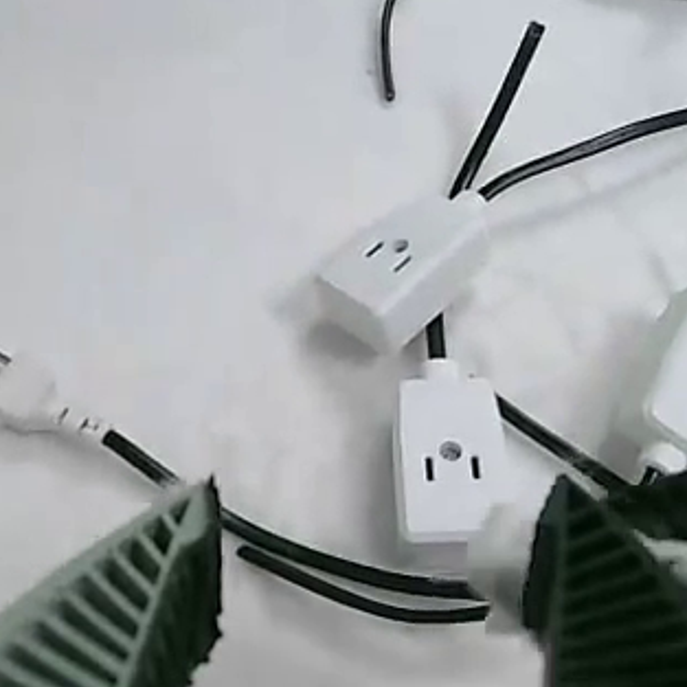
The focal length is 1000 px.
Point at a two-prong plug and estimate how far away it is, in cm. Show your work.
Position in the image: (18, 402)
Opposite edges: (25, 432), (44, 364)
Size in pixels = sqrt((44 - 25)^2 + (432 - 364)^2) = 71 px
Actual size: about 1.9 cm
Depth = focal length * actual size / size in pixels = 1000 * 1.9 / 71 = 26.8 cm
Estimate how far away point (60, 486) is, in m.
0.258
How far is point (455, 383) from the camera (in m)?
0.250
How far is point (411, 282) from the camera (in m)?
0.259
